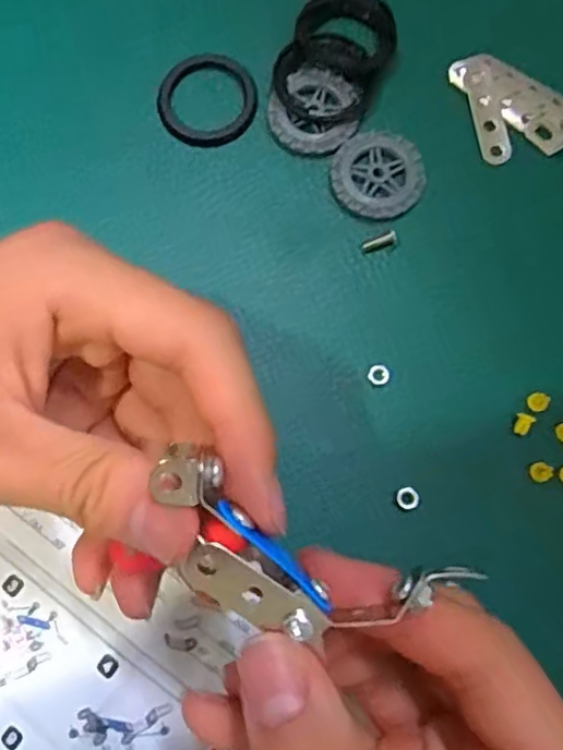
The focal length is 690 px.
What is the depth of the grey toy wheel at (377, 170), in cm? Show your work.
Edges: (328, 177), (426, 177)
Physical size ≈ 3.6 cm
Apparent size = 426 − 328 = 98 px
Distance = focal length × physical size ÷ apparent size = 690 × 3.6 ÷ 98 = 25.3 cm
